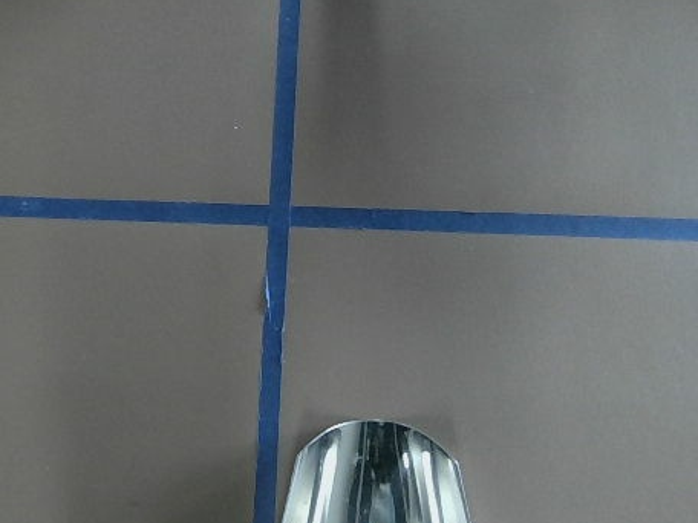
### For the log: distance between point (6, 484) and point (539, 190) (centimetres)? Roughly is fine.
Estimated: 29 cm.

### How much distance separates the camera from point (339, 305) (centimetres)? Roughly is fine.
The depth is 33 cm.

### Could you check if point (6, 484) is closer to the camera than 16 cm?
nope

